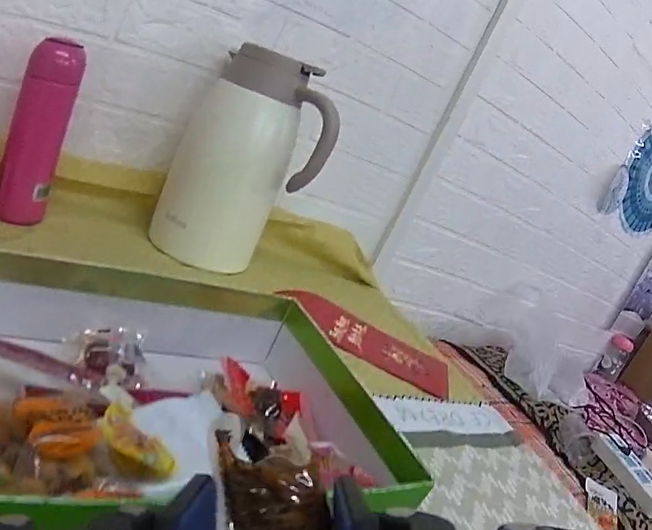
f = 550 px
<question>Would you say the cream jug at (231, 159) sits under 30 centimetres away from the camera?</question>
<answer>no</answer>
<question>Range to the red envelope at (367, 343)? A rough figure will do. Write numbers in words.</question>
<answer>sixty-two centimetres</answer>
<question>What's the depth to the point at (598, 163)? A rough figure will do. Write numbers in words.</question>
<answer>one hundred three centimetres</answer>
<question>Tell me how far into the scene the pink flask at (36, 133) sits, measured from the camera. A rough figure will do. Write numbers in words.</question>
<answer>fifty centimetres</answer>
<question>What is the distance between the cream jug at (231, 159) and the red envelope at (367, 343), measured point to point? A rough figure will do. Write numbers in words.</question>
<answer>twenty-six centimetres</answer>
